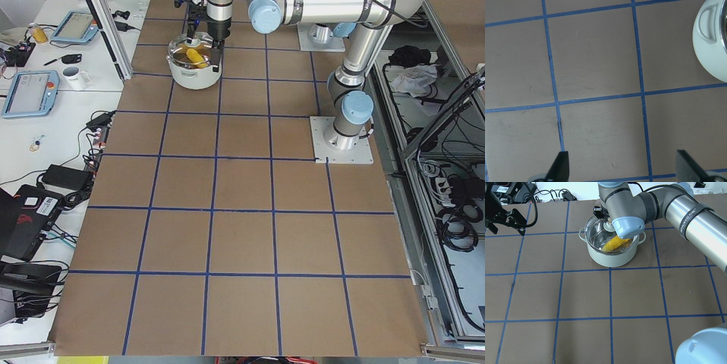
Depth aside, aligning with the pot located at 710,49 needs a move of 20.8 centimeters right and 12.4 centimeters up.
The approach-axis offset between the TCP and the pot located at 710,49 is 22.5 centimeters.
